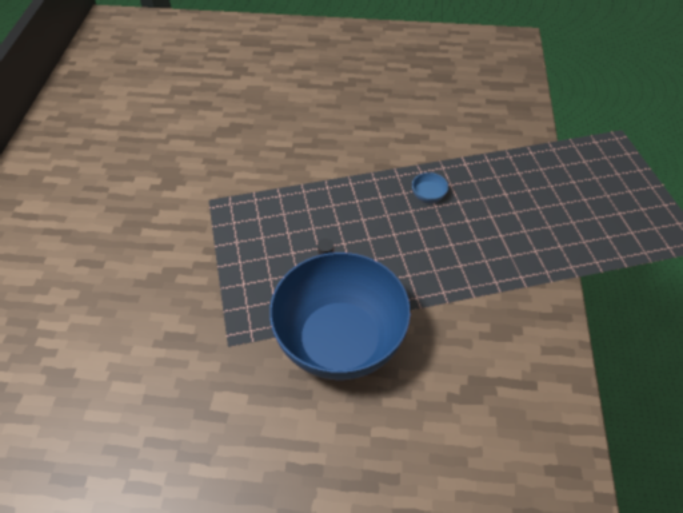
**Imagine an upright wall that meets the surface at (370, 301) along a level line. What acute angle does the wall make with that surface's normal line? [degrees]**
46 degrees

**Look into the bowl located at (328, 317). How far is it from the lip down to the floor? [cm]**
7 cm

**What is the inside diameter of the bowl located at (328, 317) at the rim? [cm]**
17 cm

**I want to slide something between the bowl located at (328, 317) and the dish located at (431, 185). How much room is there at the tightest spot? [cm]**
18 cm

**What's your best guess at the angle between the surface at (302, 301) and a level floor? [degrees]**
51 degrees

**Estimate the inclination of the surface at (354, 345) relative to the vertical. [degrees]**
90 degrees

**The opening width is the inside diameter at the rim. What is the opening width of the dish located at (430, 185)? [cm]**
5 cm

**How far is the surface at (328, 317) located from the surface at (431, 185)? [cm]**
29 cm

